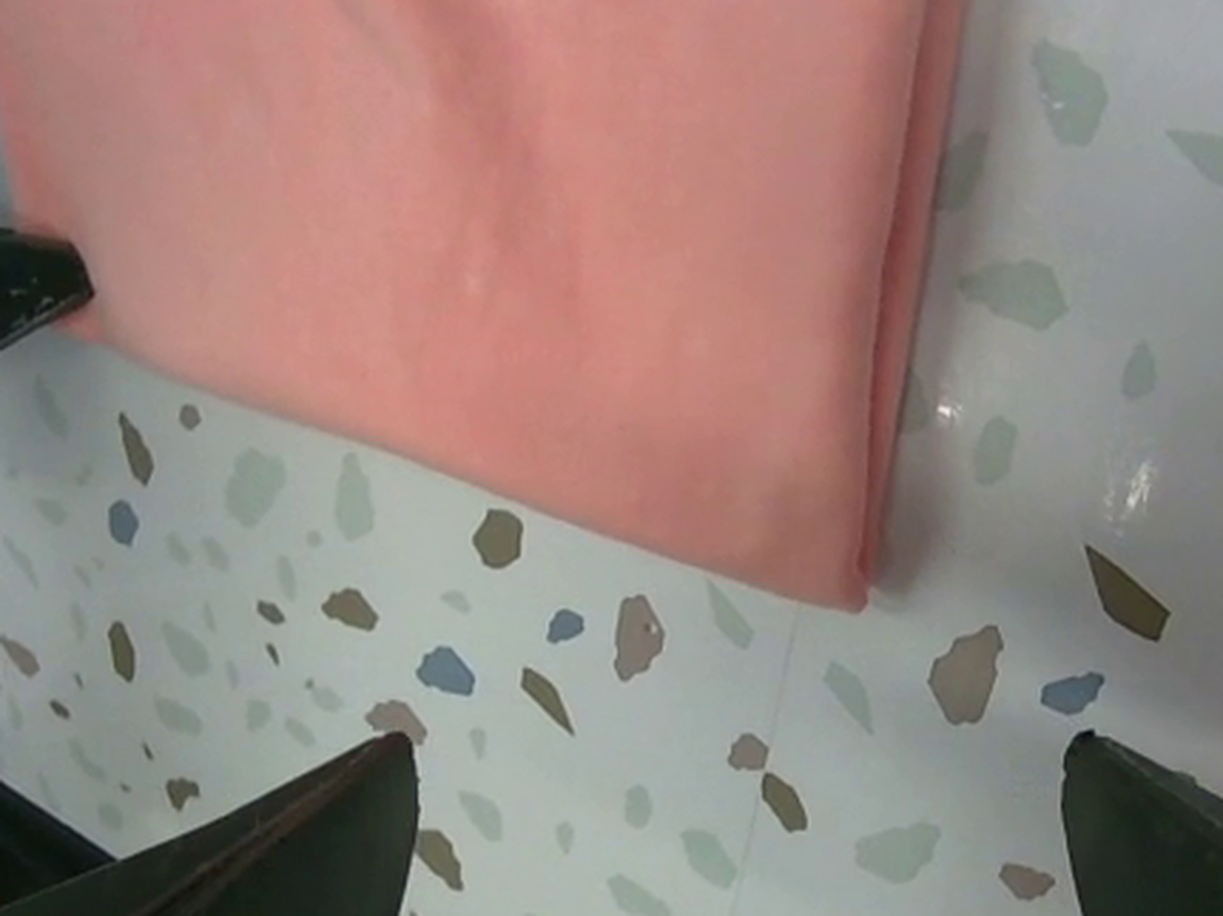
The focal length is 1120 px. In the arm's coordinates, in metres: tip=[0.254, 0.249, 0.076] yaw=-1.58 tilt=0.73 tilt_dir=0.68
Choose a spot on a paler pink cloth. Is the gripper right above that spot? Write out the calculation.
Paler pink cloth: at (533, 211)
Where the gripper would land: (919, 626)
Offset right in the picture ≈ -0.075 m
Offset up in the picture ≈ 0.071 m
Picture right, in the arm's axes = (cos(yaw), sin(yaw)) = (cos(-1.58), sin(-1.58)) = (-0.009, -1.000)
Picture up, in the arm's axes = (-sin(yaw), cos(yaw)) = (1.000, -0.009)
Move = offset right × picture right + offset up × picture up = -0.075 × (-0.009, -1.000) + 0.071 × (1.000, -0.009) = (0.072, 0.074) m
Goal = tip + move = (0.254, 0.249) + (0.072, 0.074) = (0.326, 0.323) m
Distance to move = √(0.072² + 0.074²) = 0.103 m
Lined up (within 0.02 m)? 0.103 ≥ 0.02, so no
